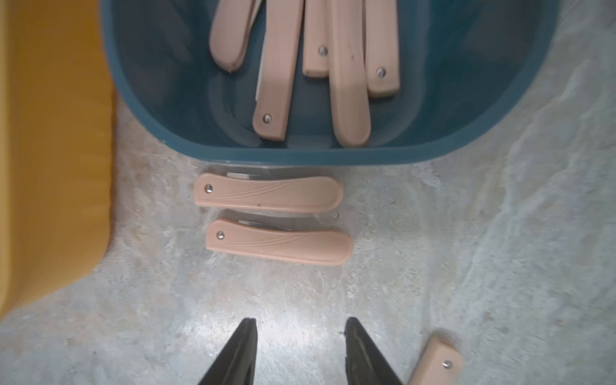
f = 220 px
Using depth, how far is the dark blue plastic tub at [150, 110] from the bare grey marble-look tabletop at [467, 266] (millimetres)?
Around 202 millimeters.
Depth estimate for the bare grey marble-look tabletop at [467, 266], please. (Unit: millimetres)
Around 147 millimeters.
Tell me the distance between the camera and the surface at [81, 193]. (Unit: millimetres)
Around 133 millimeters.
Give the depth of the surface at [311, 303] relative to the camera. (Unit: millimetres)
Around 159 millimeters.
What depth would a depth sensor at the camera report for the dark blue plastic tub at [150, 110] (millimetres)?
Around 91 millimeters.
